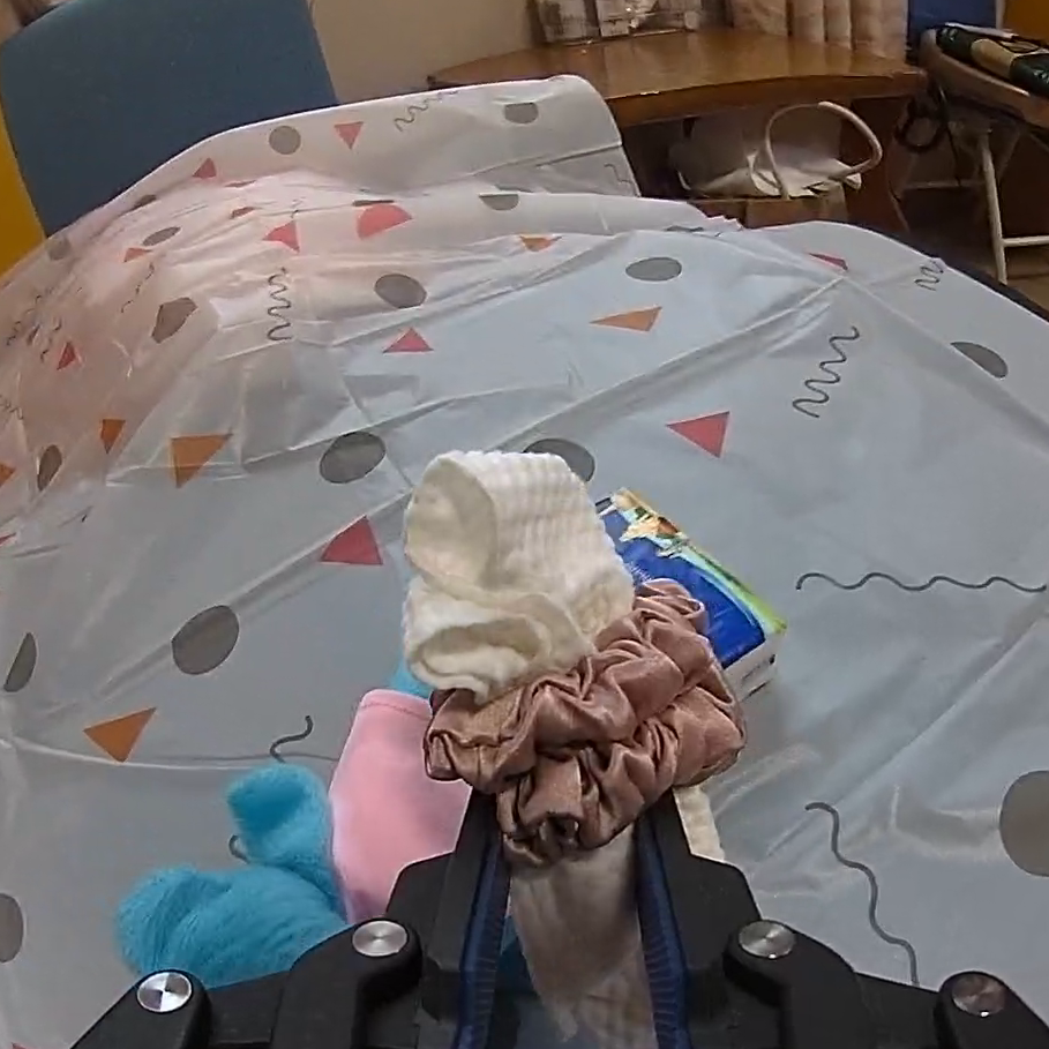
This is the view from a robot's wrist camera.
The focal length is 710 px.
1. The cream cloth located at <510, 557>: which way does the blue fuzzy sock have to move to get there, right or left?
right
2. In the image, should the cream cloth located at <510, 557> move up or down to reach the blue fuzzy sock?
down
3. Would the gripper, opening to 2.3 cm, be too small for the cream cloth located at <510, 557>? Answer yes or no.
yes
